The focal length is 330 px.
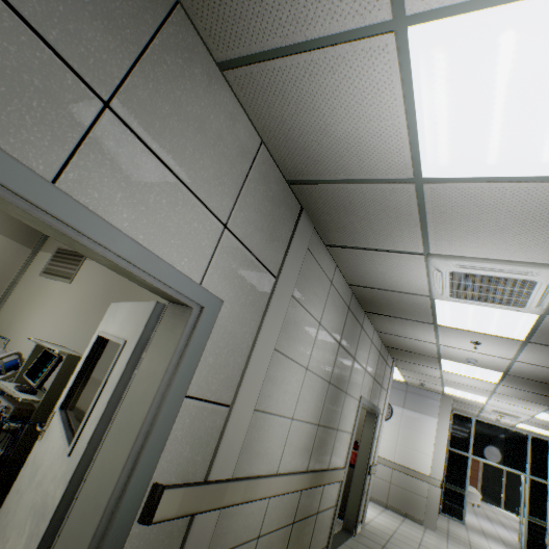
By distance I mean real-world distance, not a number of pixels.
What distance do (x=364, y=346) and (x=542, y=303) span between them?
2.72 m

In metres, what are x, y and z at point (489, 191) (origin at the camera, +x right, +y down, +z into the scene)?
(1.33, -0.51, 2.00)

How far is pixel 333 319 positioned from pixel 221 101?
9.04ft

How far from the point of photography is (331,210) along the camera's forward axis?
278 cm

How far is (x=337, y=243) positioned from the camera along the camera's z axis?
130 inches

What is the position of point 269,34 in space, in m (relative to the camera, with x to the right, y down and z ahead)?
(-0.02, -1.16, 1.55)

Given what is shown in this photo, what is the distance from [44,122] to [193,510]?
2.22 m

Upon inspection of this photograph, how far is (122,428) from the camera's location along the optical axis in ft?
5.83

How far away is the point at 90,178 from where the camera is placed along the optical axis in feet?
4.41

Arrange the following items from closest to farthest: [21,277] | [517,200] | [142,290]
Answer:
1. [517,200]
2. [142,290]
3. [21,277]

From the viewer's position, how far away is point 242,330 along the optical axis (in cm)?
240

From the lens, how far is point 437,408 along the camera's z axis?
9.76m

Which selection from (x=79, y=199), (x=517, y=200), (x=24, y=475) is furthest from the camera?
(x=24, y=475)

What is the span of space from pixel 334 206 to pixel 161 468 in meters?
2.14

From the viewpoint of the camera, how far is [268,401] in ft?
9.36

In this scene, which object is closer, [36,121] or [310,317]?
[36,121]

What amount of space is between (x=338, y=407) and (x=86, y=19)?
15.0 ft

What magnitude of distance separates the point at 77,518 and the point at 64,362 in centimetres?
173

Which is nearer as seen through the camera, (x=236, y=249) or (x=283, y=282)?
(x=236, y=249)

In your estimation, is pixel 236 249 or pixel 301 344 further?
pixel 301 344

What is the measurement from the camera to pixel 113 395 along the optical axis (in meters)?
1.91

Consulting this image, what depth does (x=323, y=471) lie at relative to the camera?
4.19 meters

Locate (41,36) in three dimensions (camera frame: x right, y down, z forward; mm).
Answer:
(-807, -824, 1126)
